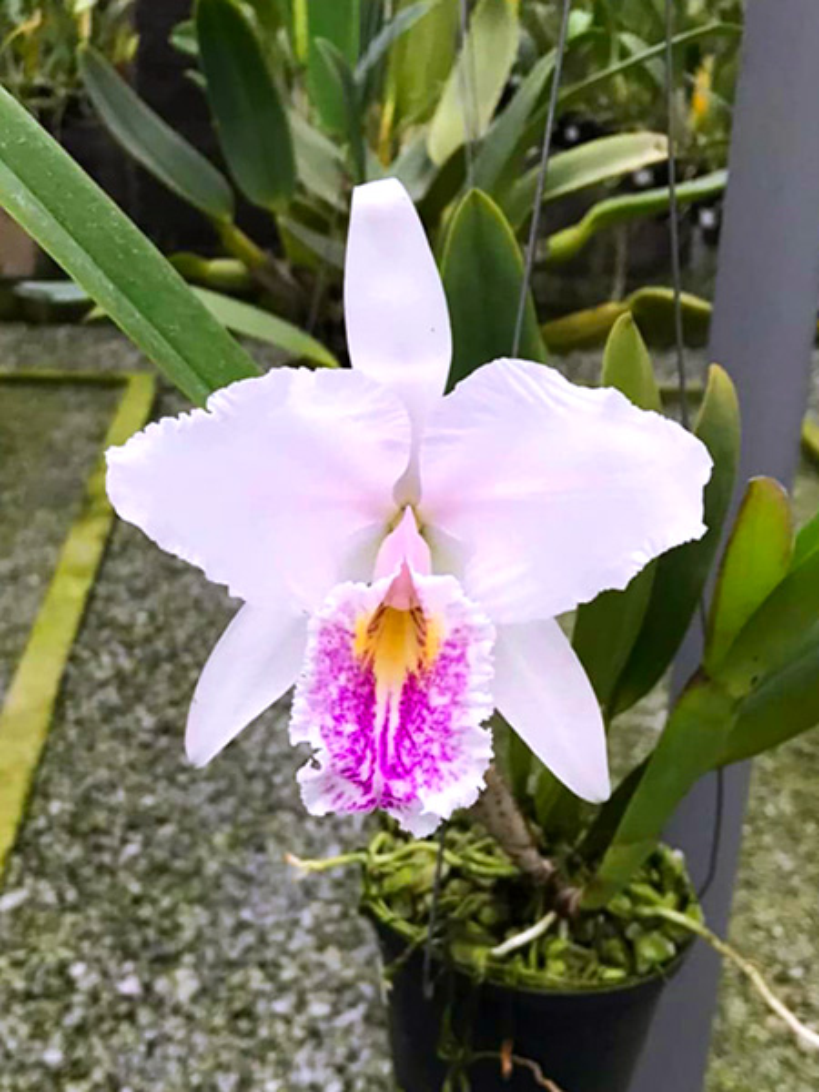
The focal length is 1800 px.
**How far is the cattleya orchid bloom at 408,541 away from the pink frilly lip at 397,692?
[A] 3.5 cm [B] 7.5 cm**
[A]

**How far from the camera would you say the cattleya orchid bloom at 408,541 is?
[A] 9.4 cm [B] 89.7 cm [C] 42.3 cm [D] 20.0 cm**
[C]

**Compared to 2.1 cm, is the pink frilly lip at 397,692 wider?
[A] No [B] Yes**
[B]

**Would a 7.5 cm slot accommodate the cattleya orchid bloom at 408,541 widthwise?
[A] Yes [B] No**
[B]

